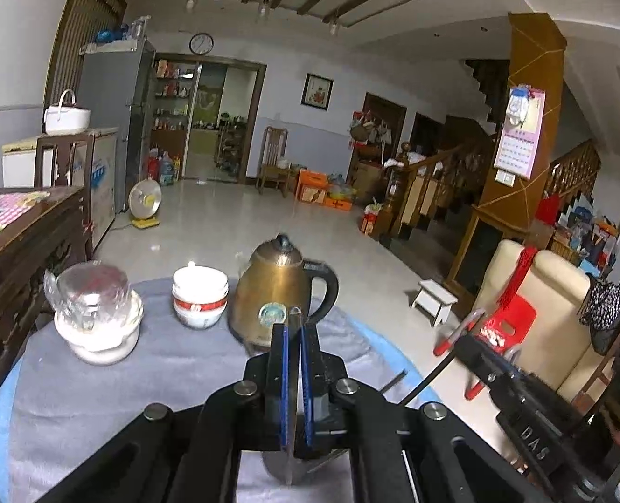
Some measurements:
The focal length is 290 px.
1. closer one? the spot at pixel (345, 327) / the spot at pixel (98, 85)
the spot at pixel (345, 327)
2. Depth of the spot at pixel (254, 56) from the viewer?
3.65 metres
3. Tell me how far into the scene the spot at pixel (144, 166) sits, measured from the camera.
3.12 metres
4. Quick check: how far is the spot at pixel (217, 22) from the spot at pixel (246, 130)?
1.95 metres
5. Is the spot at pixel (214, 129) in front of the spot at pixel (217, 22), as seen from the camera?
no
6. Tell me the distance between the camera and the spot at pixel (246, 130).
4.26 metres
